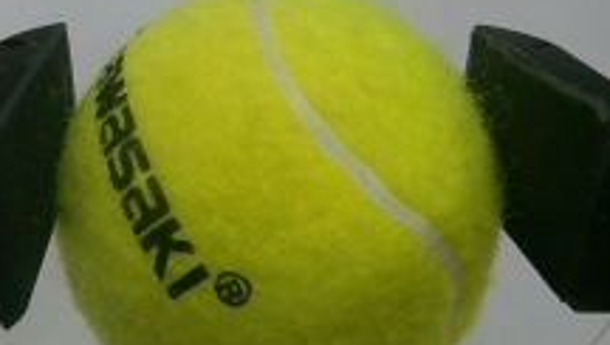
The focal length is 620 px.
The distance from the camera to point (108, 199) comes out to 8.5 centimeters.
The depth of point (430, 301) is 8.5 centimeters.
The distance of point (108, 199) from point (416, 131) is about 4.4 centimeters.
The real-world distance between point (430, 301) and point (303, 52) is approximately 3.7 centimeters.
Straight-line distance, point (444, 125) to point (32, 38): 6.7 centimeters.
The depth of point (114, 295) is 8.6 centimeters.
